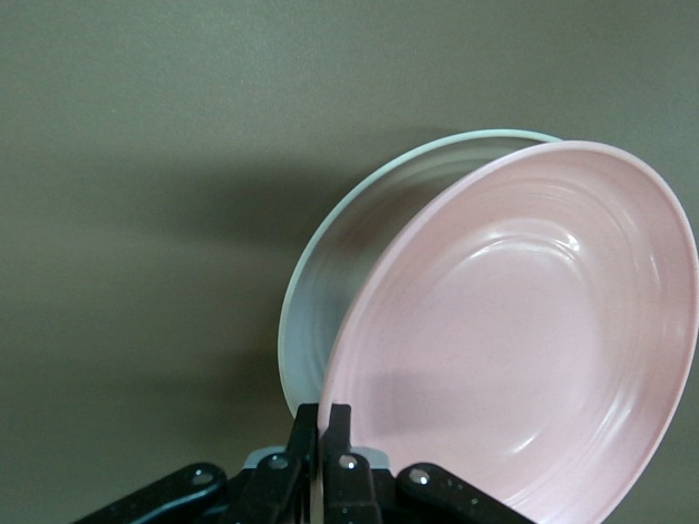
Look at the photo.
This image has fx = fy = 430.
can see the pink plate: yep
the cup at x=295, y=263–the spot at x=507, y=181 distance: not in the image
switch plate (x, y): not in view
